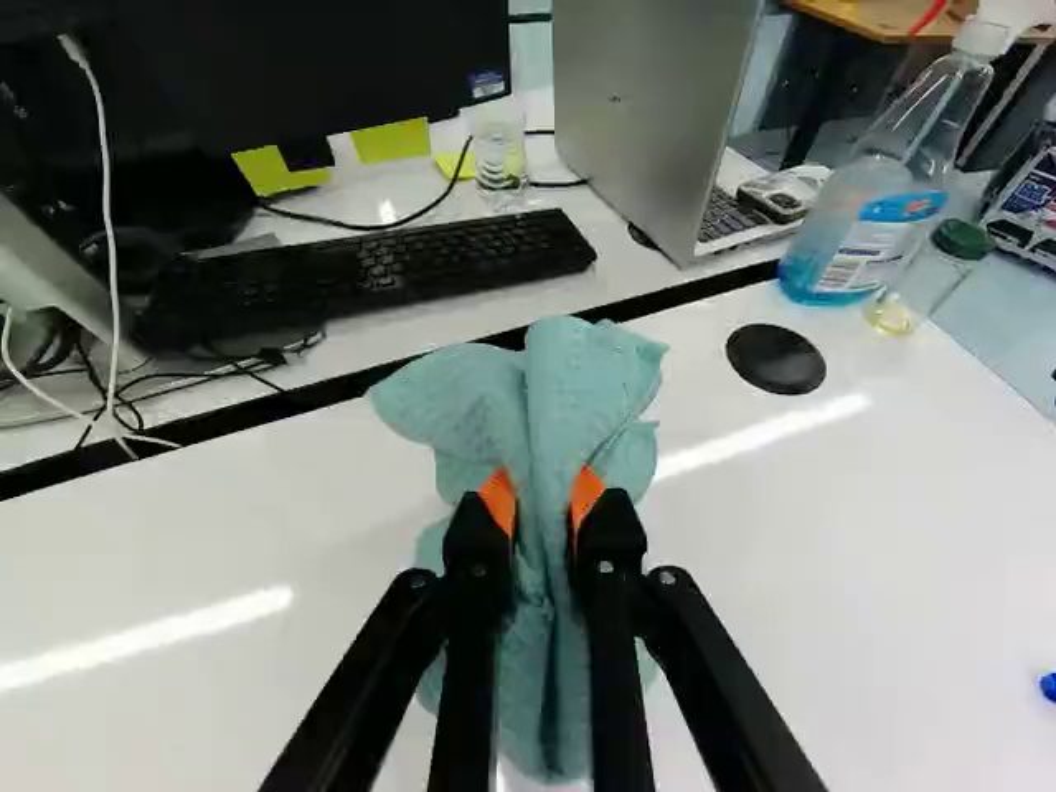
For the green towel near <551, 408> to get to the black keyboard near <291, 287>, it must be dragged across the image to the left.
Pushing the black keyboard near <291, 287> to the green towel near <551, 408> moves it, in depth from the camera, closer
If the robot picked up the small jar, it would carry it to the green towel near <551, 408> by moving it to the left in the frame.
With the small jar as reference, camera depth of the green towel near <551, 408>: closer.
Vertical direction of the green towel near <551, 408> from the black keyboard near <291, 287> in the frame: down
